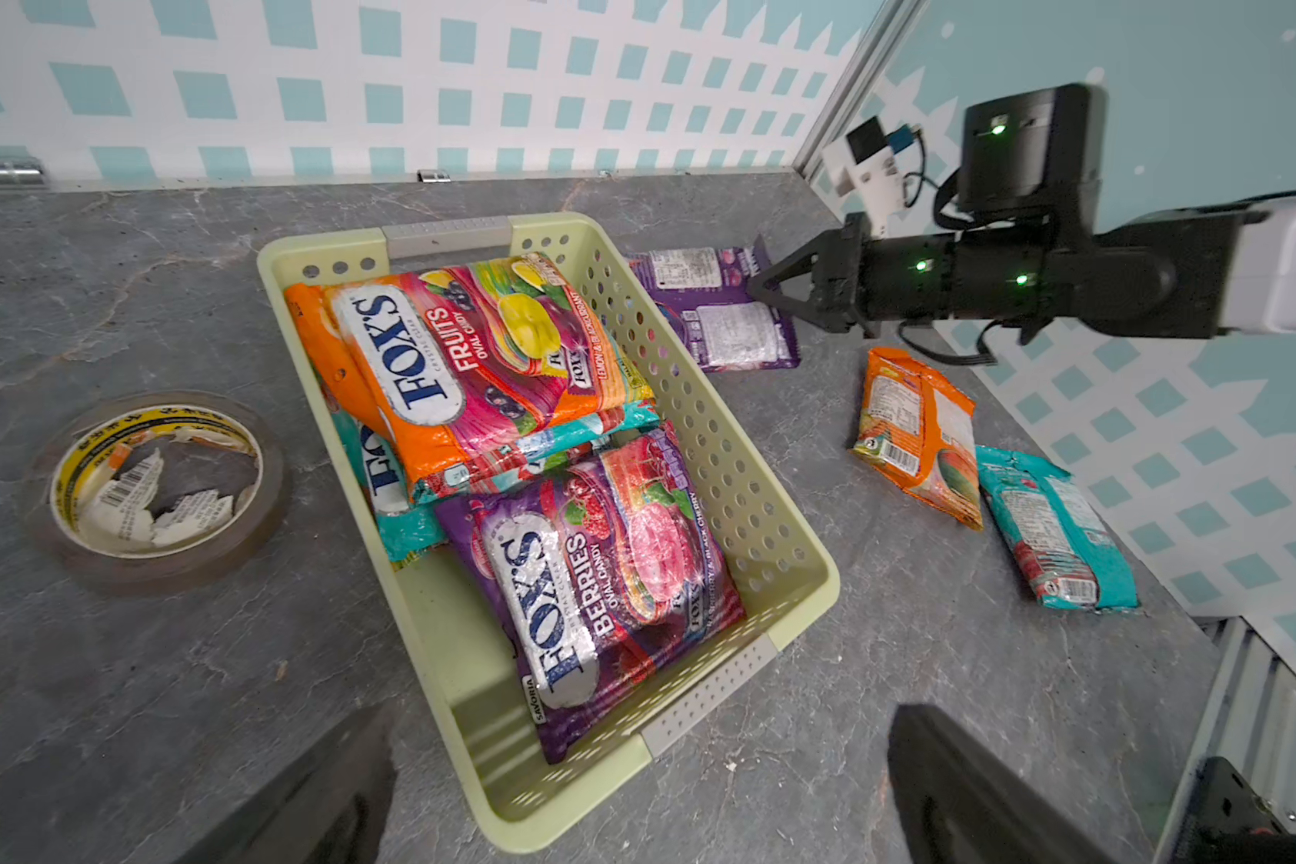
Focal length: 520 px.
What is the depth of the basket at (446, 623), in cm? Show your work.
Physical span ≈ 29.9 cm
Edge pixels: (465, 220), (674, 741)
Span in the image = √((674 − 465)² + (741 − 220)²) = 561 px
Distance = focal length × physical span / span in the image = 520 × 29.9 / 561 = 27.7 cm
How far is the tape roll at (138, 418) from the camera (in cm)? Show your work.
Physical span ≈ 10.0 cm
Edge pixels: (130, 396), (178, 589)
Span in the image = √((178 − 130)² + (589 − 396)²) = 199 px
Distance = focal length × physical span / span in the image = 520 × 10.0 / 199 = 26.1 cm
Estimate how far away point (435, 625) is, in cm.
27.8
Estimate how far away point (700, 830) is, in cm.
27.5
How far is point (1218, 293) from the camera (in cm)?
26.2
